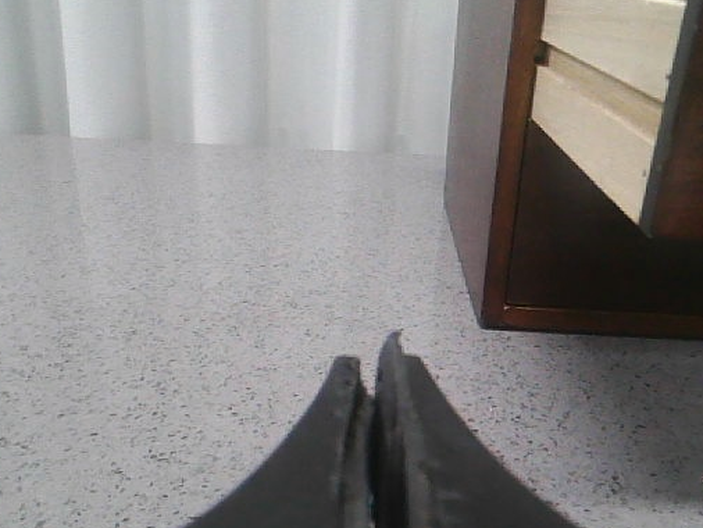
> Need the closer of the spot at (x=72, y=349) and the spot at (x=238, y=413) to the camera.
The spot at (x=238, y=413).
> what is distance of the spot at (x=43, y=381) to the camera
In cm, please.
31.7 cm.
> Estimate the distance between the camera and the spot at (x=691, y=382). In cm, please.
32.5 cm.
> What is the depth value of the spot at (x=546, y=46)? In cm, please.
31.6 cm.
> What's the z-distance of the spot at (x=285, y=398) from the camera? In cm, please.
30.6 cm.
> Say the depth of the spot at (x=84, y=335). In cm, please.
35.6 cm.
